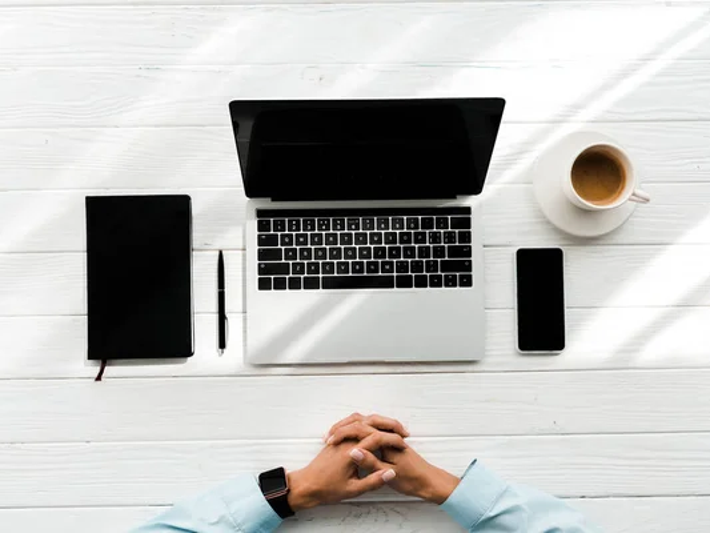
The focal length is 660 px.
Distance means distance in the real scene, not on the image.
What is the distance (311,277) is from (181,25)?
0.45 metres

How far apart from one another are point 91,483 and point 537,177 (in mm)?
836

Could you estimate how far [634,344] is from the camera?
3.40 ft

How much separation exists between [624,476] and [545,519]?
0.16 m

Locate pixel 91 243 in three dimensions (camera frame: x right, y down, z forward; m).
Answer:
(-0.40, -0.04, 1.00)

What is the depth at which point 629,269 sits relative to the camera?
104 centimetres

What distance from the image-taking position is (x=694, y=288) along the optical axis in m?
1.04

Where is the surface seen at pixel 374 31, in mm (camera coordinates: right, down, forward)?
(32, -371, 1042)

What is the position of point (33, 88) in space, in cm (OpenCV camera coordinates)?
(-50, -28, 104)

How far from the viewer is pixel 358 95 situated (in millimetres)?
1032

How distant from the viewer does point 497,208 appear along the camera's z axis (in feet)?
3.40

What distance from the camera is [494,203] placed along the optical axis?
3.40ft

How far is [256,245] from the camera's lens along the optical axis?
1.00 m

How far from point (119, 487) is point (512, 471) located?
606 mm

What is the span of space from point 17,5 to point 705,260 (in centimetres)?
116

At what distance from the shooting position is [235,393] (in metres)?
1.02

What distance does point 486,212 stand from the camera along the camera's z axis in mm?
1036

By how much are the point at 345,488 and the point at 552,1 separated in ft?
2.69
